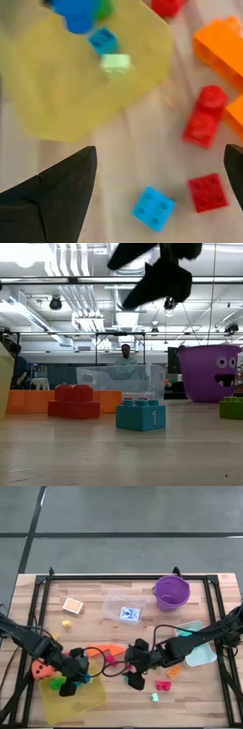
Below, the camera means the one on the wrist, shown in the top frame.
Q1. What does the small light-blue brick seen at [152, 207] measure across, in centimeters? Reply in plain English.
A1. The real width of the small light-blue brick seen at [152, 207] is roughly 3.3 cm.

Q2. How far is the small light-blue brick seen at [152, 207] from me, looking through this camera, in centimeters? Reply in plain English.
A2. In camera coordinates, the small light-blue brick seen at [152, 207] has a depth of 21.3 cm.

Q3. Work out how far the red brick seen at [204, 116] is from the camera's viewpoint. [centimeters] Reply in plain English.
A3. From the lens, the red brick seen at [204, 116] is about 21.8 cm away.

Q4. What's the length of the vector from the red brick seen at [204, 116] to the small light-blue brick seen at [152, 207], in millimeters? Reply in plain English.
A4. The segment joining the red brick seen at [204, 116] and the small light-blue brick seen at [152, 207] has a length of 102 mm.

